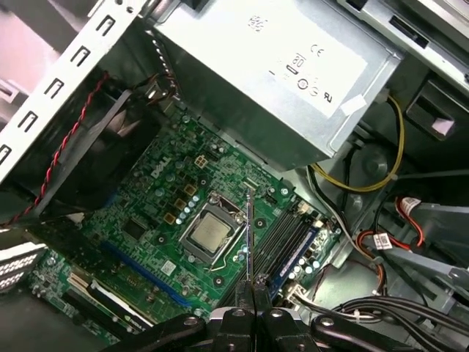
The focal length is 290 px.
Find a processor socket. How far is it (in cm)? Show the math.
Position in the image: (218, 224)
Edge pixels: (196, 256), (233, 204)
Size in the image = sqrt((233 - 196)^2 + (256 - 204)^2) = 64 px
True size: about 6.6 cm
Distance from the camera = focal length * true size / size in the image = 290 * 6.6 / 64 = 29.9 cm
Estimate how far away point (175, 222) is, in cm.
30.3
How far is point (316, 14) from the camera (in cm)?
17.6
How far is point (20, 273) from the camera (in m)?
0.28
